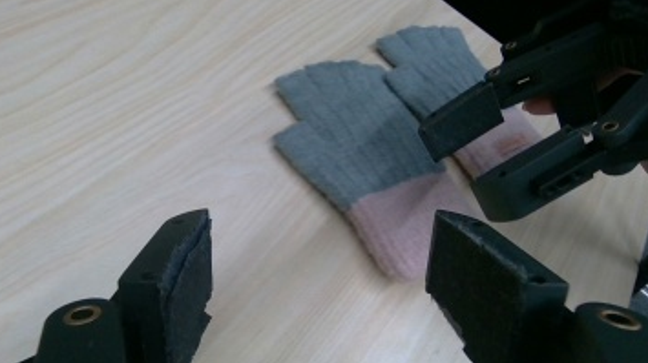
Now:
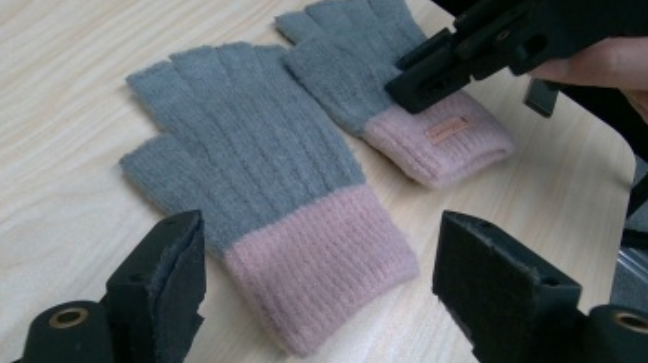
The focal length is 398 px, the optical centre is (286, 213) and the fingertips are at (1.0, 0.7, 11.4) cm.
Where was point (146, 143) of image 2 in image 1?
[291, 127]
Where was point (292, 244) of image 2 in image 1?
[398, 205]
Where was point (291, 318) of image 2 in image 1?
[400, 253]
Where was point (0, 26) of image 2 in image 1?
[180, 38]
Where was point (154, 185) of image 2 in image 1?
[298, 155]
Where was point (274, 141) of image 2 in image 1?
[380, 134]
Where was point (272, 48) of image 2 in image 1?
[376, 67]
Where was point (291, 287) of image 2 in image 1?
[400, 232]
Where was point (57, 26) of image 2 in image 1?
[218, 39]
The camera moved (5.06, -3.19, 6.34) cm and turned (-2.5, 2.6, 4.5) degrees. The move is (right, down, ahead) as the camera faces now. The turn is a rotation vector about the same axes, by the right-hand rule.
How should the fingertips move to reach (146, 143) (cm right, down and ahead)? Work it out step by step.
In image 1: (291, 127)
Lens distortion: small
Corrected for the turn = (291, 127) rotated by (2.5, -2.6, -4.5) degrees = (265, 109)
Shift in x = 265 - 146 = 119 px
Pixels from centre = 265 - 286 = -21 px
Depth = (focal length · move right - pixels from centre · move ahead) / shift = (398 · 5.06 - (-21) · 6.34) / 119 = (2013.88 - (-133.14)) / 119 = 2147.02 / 119 = 18.0 cm
Right of the camera = (x - centre x) · depth / focal length = (146 - 286) · 18.0 / 398 = -6.3 cm
Down from the camera = (y - centre y) · depth / focal length = (143 - 213) · 18.0 / 398 = -3.2 cm
From the fingertips = (right, down, depth) - fingertips = (-6.3, -3.2, 18.0) - (1.0, 0.7, 11.4) = (-7.3, -3.9, 6.6) cm
Between the fingers? no
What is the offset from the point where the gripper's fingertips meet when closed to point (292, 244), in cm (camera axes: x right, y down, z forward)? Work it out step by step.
In image 1: (398, 205)
Lens distortion: small
Corrected for the turn = (398, 205) rotated by (2.5, -2.6, -4.5) degrees = (377, 180)
Shift in x = 377 - 292 = 85 px
Pixels from centre = 377 - 286 = 91 px
Depth = (focal length · move right - pixels from centre · move ahead) / shift = (398 · 5.06 - 91 · 6.34) / 85 = (2013.88 - 576.94) / 85 = 1436.94 / 85 = 16.9 cm
Right of the camera = (x - centre x) · depth / focal length = (292 - 286) · 16.9 / 398 = 0.3 cm
Down from the camera = (y - centre y) · depth / focal length = (244 - 213) · 16.9 / 398 = 1.3 cm
From the fingertips = (right, down, depth) - fingertips = (0.3, 1.3, 16.9) - (1.0, 0.7, 11.4) = (-0.7, 0.6, 5.5) cm
Between the fingers? no
